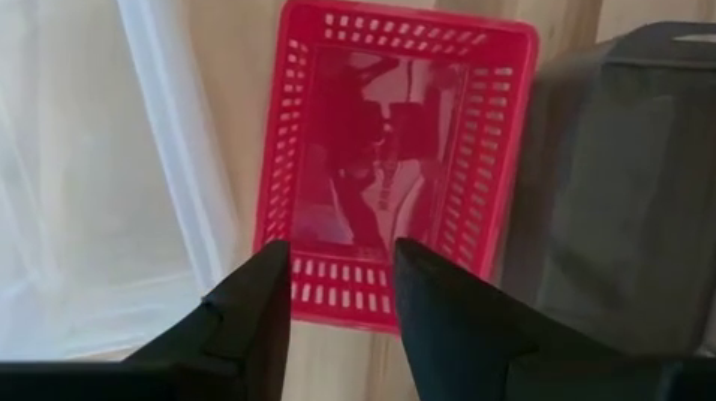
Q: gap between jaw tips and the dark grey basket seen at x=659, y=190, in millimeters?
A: 255
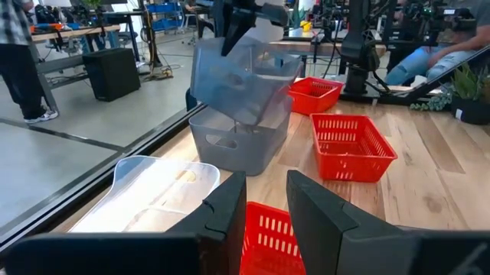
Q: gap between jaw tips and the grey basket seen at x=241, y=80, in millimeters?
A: 250
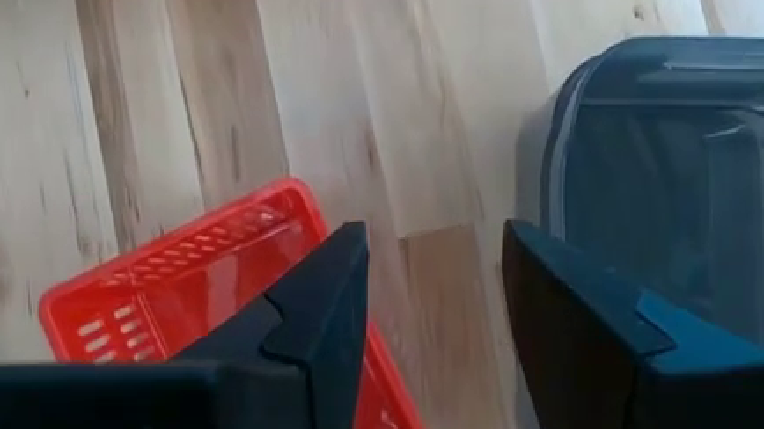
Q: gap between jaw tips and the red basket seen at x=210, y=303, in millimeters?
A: 197
